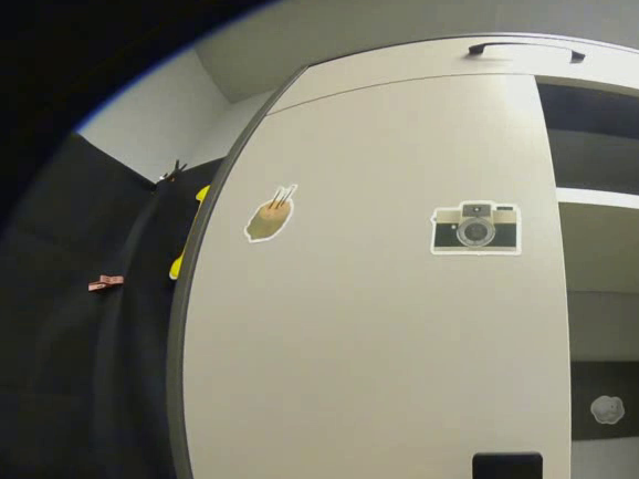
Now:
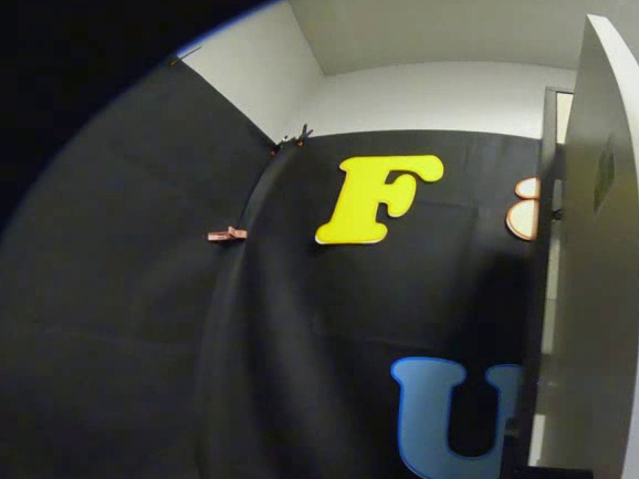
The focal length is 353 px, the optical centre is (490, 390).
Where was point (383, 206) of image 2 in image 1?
hidden
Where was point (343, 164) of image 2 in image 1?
[198, 194]
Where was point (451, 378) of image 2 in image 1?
hidden
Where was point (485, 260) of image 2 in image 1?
hidden
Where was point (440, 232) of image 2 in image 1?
hidden
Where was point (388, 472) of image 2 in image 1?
out of view
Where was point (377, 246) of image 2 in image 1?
hidden
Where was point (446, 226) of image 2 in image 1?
hidden
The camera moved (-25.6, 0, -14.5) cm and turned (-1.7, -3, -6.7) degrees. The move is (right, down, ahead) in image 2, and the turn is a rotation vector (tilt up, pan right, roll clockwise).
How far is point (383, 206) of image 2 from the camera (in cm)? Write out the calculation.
Same point in image 1: hidden, so can't triangulate
Estimated depth ≈ 70.7 cm
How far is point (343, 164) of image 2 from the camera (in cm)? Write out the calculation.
Same point in image 1: (198, 194)
Lens distortion: too large to triangulate
Estimated depth ≈ 68.2 cm
